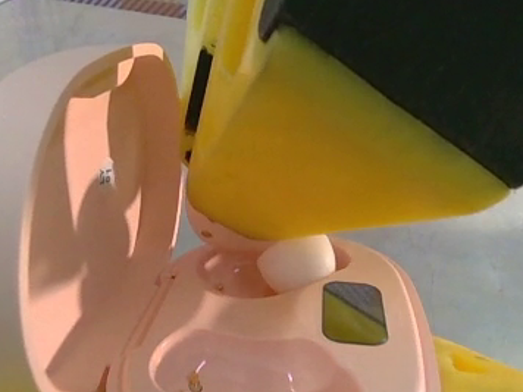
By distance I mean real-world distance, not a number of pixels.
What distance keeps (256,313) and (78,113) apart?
3.5 cm

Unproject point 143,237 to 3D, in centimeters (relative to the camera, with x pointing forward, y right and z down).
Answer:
(9.5, -1.9, 0.7)

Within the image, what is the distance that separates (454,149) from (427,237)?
0.33m

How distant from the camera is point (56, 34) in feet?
2.02

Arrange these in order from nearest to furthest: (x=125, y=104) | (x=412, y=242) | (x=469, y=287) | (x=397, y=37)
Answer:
(x=397, y=37), (x=125, y=104), (x=469, y=287), (x=412, y=242)

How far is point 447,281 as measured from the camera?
0.34m

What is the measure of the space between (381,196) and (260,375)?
26mm

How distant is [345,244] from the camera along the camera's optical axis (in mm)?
99

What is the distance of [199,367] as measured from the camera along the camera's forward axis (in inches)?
2.79

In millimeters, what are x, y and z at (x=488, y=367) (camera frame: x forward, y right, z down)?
(76, 30, 22)

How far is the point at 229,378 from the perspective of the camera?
0.229ft

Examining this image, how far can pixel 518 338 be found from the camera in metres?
0.31

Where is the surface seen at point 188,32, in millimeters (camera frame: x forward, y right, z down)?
(105, -13, -30)

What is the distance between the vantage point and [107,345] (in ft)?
0.24

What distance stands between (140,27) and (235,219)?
1.983 feet

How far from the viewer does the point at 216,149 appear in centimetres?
6.6

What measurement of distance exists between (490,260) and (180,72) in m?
0.33

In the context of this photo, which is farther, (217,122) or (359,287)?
(359,287)

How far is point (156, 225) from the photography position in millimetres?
97

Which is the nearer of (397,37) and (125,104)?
(397,37)

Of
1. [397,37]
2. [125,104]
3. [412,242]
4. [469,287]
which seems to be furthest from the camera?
[412,242]

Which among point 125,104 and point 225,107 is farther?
point 125,104

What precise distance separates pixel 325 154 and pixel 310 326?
0.081ft
